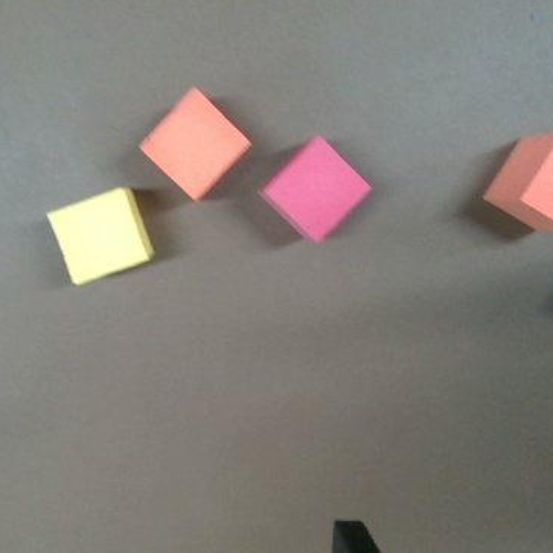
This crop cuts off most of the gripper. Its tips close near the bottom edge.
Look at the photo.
In the wrist camera image, pointing straight at the orange block at (x=197, y=142) requires the gripper to move up.
Only counting the approach direction, the pink block at (x=316, y=188) is forward of the fingertip plane by 30.9 cm.
In the gripper's frame, the pink block at (x=316, y=188) sits relative to its pointing line, up or down, at 14.5 cm up.
Measured sideways from the fingers, the position of the yellow block at (x=102, y=236) is 6.5 cm left.
Compared with the fingertips, the orange block at (x=197, y=142) sits off to the side by 1.0 cm right.
I need to move sideways to line up with the pink block at (x=316, y=188), and the move is 10.3 cm right.
The up/down move of the end effector in its own frame that lines it up with the yellow block at (x=102, y=236) is 10.7 cm up.
